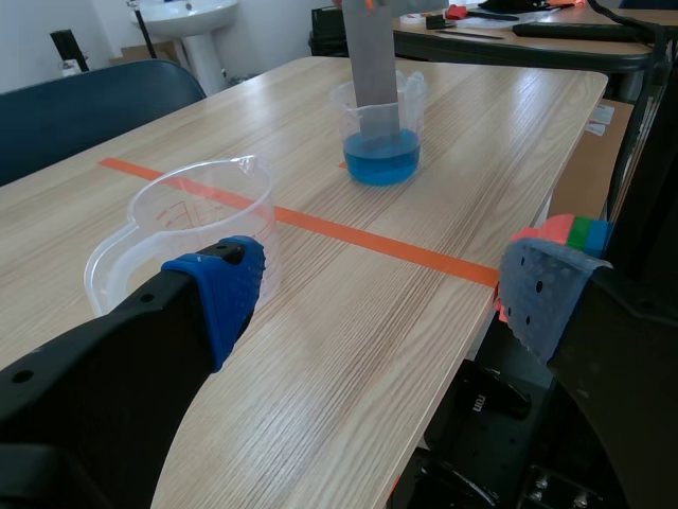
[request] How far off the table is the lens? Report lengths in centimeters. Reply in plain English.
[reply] The camera is at 21 cm.
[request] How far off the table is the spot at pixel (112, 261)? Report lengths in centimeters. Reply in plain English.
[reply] Its height is 8 cm.
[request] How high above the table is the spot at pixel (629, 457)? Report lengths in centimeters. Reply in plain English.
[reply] It's 12 cm up.
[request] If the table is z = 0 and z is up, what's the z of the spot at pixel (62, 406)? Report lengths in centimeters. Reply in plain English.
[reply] It's 15 cm up.
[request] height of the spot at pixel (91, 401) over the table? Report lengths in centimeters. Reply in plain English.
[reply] Its height is 15 cm.
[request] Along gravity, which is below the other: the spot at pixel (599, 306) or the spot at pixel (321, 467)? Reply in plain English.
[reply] It's the spot at pixel (321, 467).
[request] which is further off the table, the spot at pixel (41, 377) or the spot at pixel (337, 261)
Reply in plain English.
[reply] The spot at pixel (41, 377) is higher.
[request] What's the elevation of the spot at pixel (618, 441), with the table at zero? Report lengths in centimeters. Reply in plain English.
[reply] It's 12 cm up.
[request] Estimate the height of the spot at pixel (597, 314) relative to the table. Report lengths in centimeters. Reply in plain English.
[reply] Its height is 14 cm.
